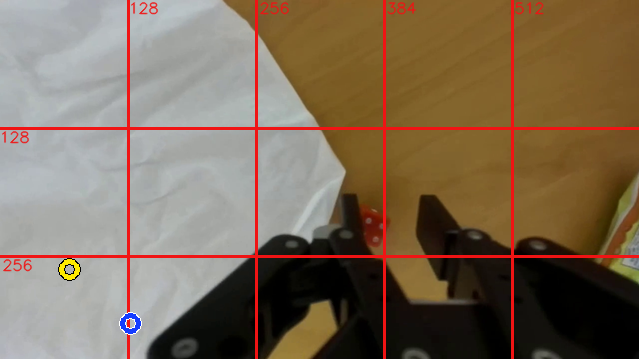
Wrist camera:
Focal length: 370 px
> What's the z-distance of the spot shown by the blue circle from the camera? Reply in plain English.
Its depth is about 18.9 centimeters.
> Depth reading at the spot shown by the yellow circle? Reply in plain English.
Roughly 18.7 centimeters.
